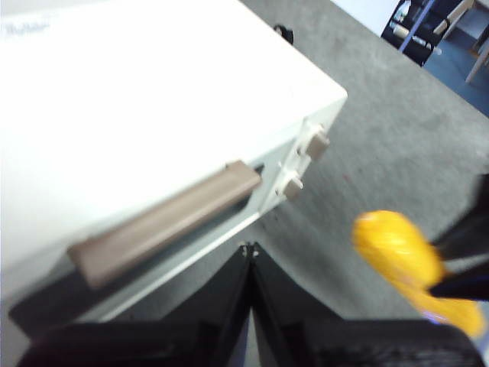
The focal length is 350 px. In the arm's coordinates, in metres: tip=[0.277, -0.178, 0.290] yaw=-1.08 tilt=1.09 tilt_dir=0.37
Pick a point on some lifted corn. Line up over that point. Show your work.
Lifted corn: pixel (401, 256)
Going straight down, the gripper lands at: (219, 338)
Gap right in the picture: about 0.132 m
Gap up in the picture: about 0.068 m
Picture right, in the arm's axes = (cos(yaw), sin(yaw)) = (cos(-1.08), sin(-1.08)) = (0.471, -0.882)
Picture up, in the arm's axes = (-sin(yaw), cos(yaw)) = (0.882, 0.471)
Move = gap right * picture right + gap up * picture up = 0.132 * (0.471, -0.882) + 0.068 * (0.882, 0.471) = (0.122, -0.084) m
Target = tip + move = (0.277, -0.178) + (0.122, -0.084) = (0.399, -0.262) m
Distance to move = sqrt(0.122^2 + (-0.084)^2) = 0.148 m
Lined up before the move (within 0.02 m)? 0.148 >= 0.02, so no
